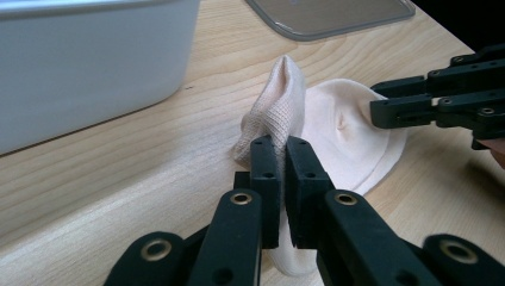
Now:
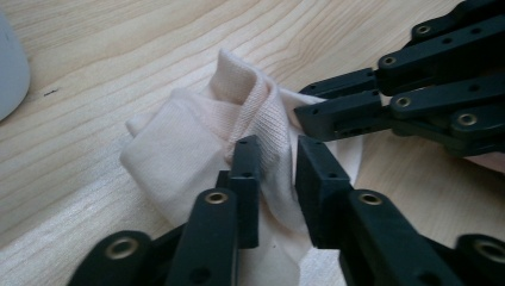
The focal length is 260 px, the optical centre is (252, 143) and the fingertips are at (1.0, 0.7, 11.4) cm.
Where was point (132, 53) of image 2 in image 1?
[235, 72]
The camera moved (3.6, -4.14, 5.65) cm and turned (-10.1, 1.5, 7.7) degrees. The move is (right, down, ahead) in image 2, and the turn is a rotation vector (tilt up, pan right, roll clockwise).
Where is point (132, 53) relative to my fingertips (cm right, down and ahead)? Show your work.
Same point in image 1: (235, 72)
Lens distortion: small
With the camera's turn undone = (235, 72) rotated by (10.1, -1.5, -7.7) degrees = (214, 23)
Disparity in x = 214 - 132 = 82 px
Pixels from centre = 214 - 252 = -38 px
Depth = (focal length * move right - pixels from centre * move ahead) / disparity = (260 * 3.6 - (-38) * 5.65) / 82 = (936 - (-214.7)) / 82 = 1150.7 / 82 = 14.0 cm
Right of the camera = (x - centre x) * depth / focal length = (132 - 252) * 14.0 / 260 = -6.5 cm
Down from the camera = (y - centre y) * depth / focal length = (53 - 143) * 14.0 / 260 = -4.8 cm
From the fingertips = (right, down, depth) - fingertips = (-6.5, -4.8, 14.0) - (1.0, 0.7, 11.4) = (-7.5, -5.5, 2.6) cm
Is that point where the fingertips would close? no
